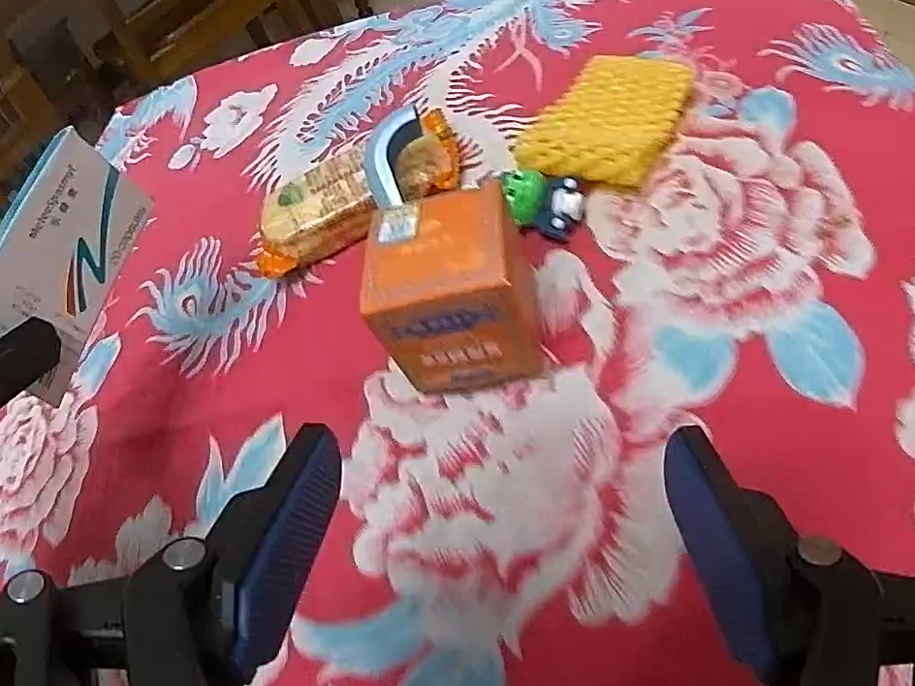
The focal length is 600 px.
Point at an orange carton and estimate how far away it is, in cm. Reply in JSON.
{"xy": [450, 305], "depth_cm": 16.6}
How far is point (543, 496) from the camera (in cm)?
17.4
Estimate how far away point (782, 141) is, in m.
0.238
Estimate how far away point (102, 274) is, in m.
0.184
